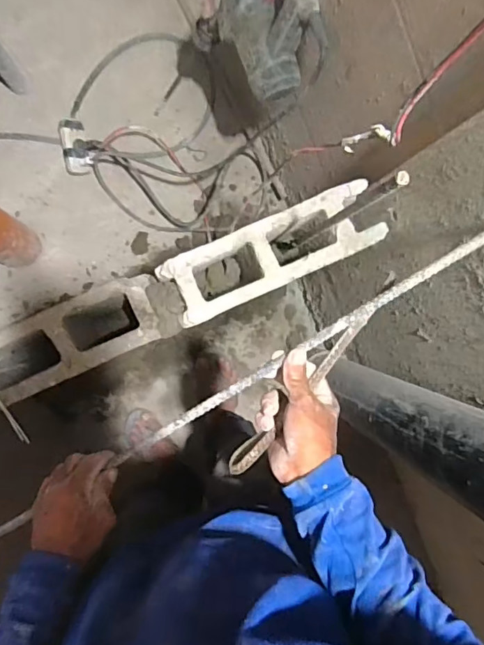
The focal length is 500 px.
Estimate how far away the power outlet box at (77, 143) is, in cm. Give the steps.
Opposite edges: (70, 119), (81, 175)
Real size ≈ 13.8 cm
Apparent size = sqrt((81 - 70)^2 + (175 - 119)^2) = 57 px
Distance = focal length * real size / apparent size = 500 * 13.8 / 57 = 121.1 cm
